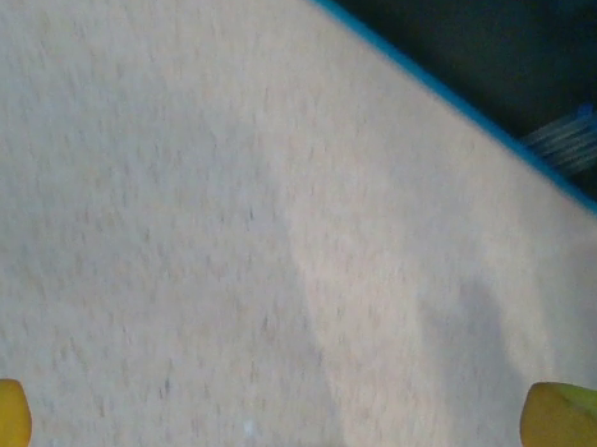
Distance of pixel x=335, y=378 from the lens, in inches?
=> 15.0 in.
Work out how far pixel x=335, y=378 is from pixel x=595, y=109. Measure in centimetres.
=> 56.1 cm.
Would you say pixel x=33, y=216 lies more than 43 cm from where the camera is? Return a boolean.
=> False
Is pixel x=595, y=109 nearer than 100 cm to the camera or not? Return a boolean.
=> True
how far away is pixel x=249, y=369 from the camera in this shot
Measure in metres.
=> 0.335 m.
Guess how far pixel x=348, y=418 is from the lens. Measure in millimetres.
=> 376 mm.
